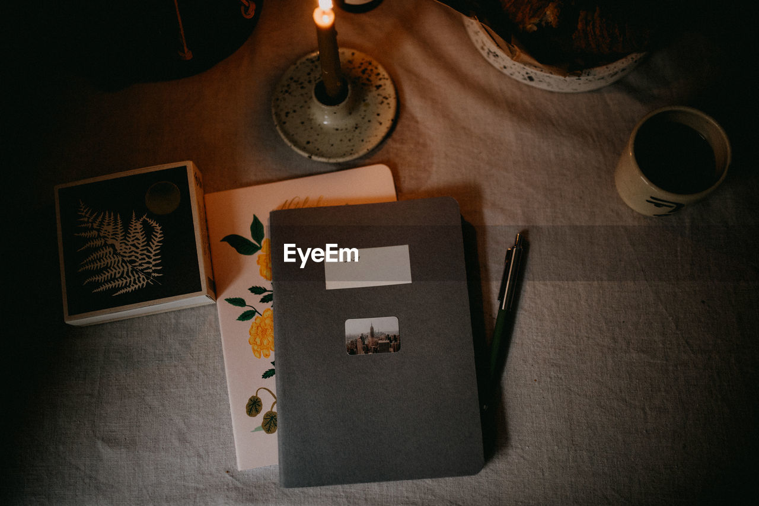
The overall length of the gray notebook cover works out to 19.6 centimetres.
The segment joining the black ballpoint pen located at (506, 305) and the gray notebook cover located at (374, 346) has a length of 10.1 centimetres.
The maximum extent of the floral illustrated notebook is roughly 22.6 centimetres.
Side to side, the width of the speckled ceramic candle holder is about 9.6 centimetres.
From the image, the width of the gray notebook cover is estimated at 13.7 centimetres.
